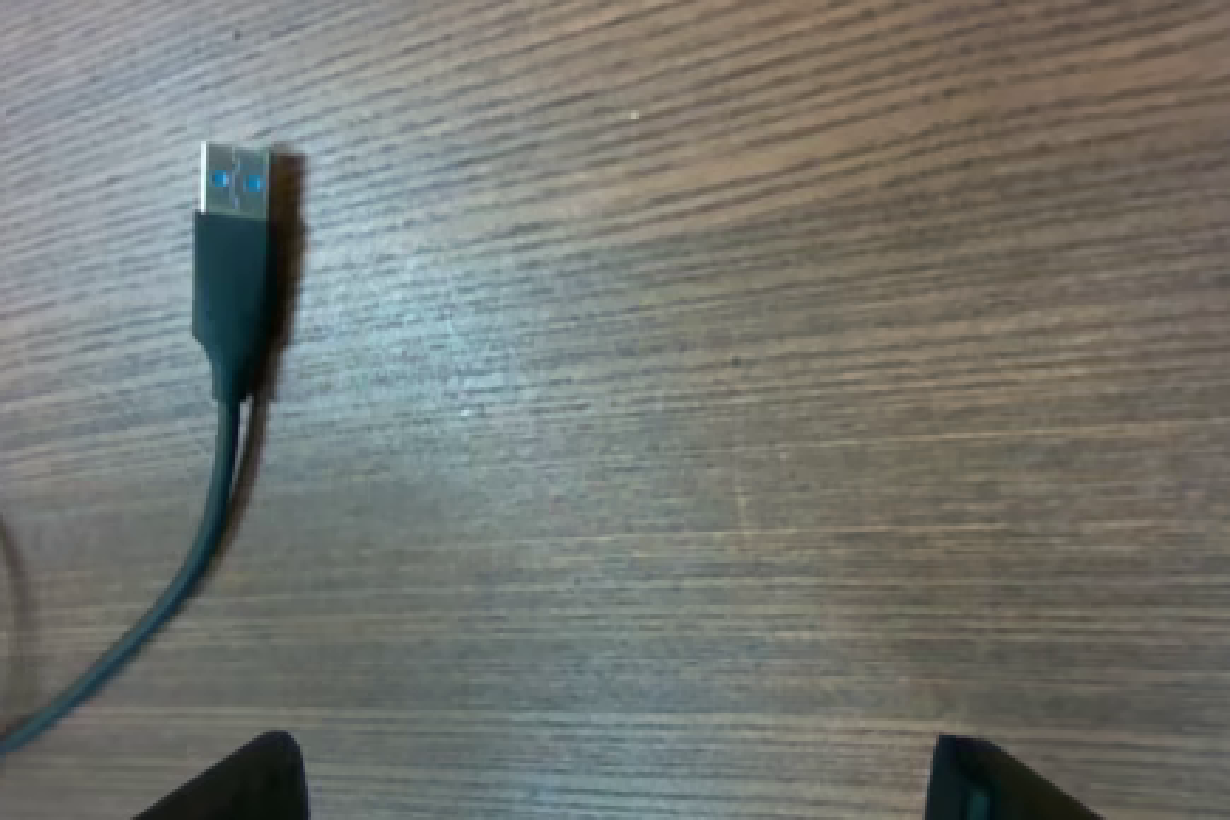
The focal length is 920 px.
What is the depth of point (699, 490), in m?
0.156
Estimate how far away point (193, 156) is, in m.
0.184
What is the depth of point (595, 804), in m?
0.172
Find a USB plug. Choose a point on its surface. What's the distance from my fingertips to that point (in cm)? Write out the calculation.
Where the fingertips would meet: pixel (628, 781), depth ≈ 9.5 cm
USB plug: pixel (233, 233), depth ≈ 17.5 cm
Ahead = object depth − fingertip depth = 17.5 − 9.5 = 8.0 cm
Right of the fingertips ≈ -7.6 cm
Down from the fingertips ≈ -7.5 cm
Distance = √(ahead² + right² + down²) = √(8.0² + (-7.6)² + (-7.5)²) = 13.3 cm
